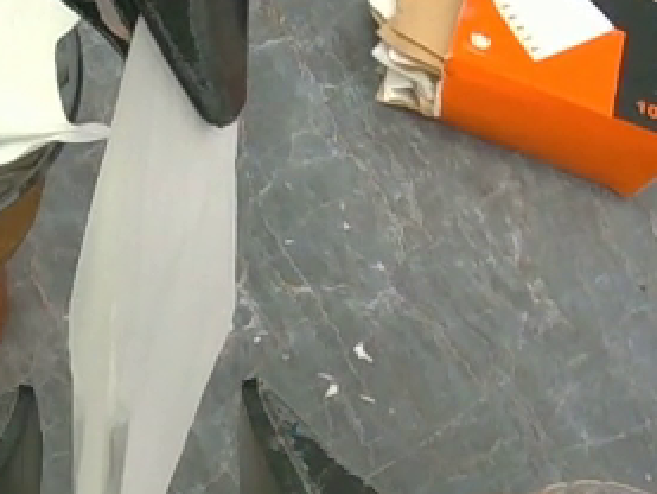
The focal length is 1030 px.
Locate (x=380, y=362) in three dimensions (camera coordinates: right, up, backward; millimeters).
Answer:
(23, -55, -501)

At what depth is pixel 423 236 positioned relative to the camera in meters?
0.536

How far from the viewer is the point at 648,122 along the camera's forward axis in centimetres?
53.8

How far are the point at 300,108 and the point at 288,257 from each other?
0.276 feet

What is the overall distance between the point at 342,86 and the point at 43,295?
198 millimetres

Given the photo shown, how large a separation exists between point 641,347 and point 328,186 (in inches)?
7.12

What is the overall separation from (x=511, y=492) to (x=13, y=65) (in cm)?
33.7

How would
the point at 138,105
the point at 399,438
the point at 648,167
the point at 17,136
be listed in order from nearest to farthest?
the point at 138,105 < the point at 17,136 < the point at 399,438 < the point at 648,167

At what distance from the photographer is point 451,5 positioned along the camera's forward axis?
53.4 centimetres

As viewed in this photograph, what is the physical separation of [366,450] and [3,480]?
0.389 metres

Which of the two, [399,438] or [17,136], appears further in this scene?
[399,438]

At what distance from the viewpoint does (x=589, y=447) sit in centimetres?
52.4

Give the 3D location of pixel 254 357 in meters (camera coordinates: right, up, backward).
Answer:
(-0.035, -0.052, -0.480)

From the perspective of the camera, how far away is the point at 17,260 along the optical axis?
17.95 inches

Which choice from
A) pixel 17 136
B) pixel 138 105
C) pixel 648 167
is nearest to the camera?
pixel 138 105

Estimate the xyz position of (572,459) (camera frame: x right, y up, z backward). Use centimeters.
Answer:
(11.5, -10.3, -51.8)

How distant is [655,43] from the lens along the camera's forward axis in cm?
55.9

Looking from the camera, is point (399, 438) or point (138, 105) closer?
point (138, 105)

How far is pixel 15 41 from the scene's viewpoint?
25.2 centimetres

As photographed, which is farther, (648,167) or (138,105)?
(648,167)

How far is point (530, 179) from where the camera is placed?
22.54 inches

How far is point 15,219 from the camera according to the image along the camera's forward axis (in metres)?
0.308
